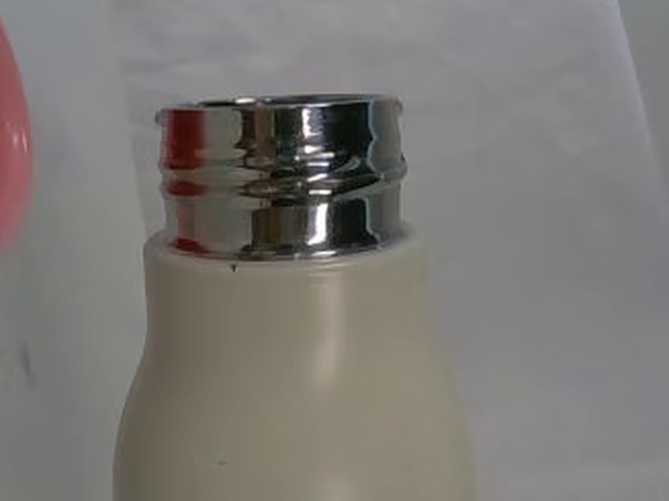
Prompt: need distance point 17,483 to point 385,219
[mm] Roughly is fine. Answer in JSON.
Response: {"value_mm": 190}

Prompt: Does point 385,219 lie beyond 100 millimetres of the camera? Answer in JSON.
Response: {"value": true}

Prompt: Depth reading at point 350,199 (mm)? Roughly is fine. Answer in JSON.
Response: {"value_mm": 122}

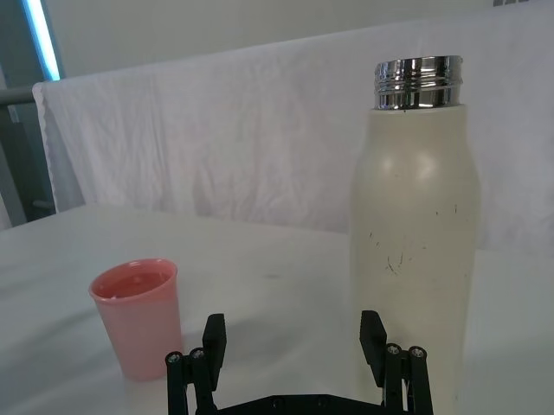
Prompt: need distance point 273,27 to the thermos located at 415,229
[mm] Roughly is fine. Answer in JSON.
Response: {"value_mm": 753}

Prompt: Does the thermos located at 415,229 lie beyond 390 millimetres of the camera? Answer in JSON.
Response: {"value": false}

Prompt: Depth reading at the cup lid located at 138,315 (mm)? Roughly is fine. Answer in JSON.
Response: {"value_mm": 253}

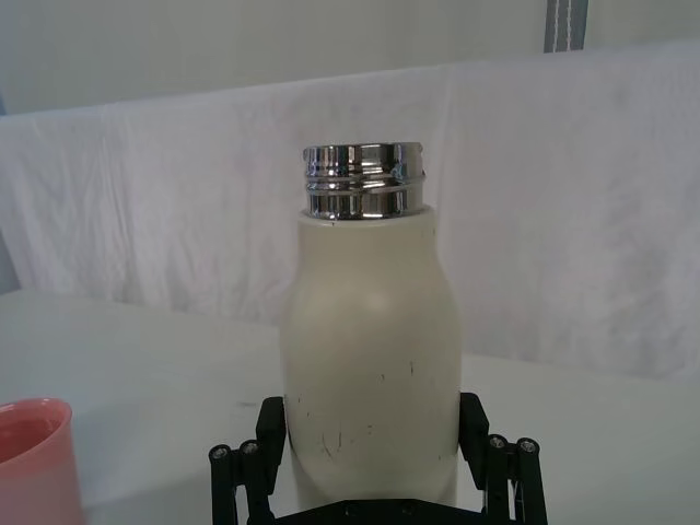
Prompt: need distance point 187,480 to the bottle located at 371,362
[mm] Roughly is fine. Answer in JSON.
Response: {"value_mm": 258}

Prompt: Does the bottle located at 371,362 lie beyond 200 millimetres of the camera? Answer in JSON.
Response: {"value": false}

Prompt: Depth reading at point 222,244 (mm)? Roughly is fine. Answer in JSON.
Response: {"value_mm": 653}

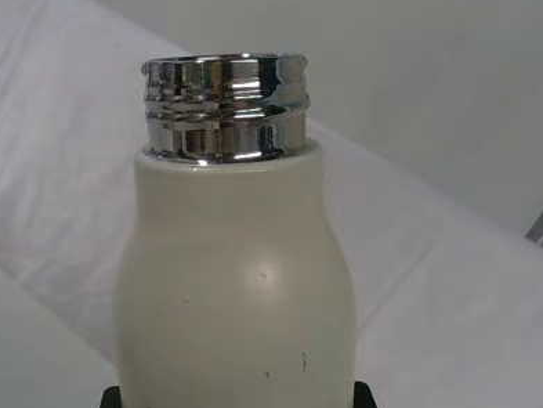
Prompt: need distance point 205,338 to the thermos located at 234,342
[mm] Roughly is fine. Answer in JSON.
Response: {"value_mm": 7}

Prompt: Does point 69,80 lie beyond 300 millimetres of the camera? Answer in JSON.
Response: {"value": true}

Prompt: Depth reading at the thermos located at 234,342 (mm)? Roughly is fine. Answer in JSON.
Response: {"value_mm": 121}

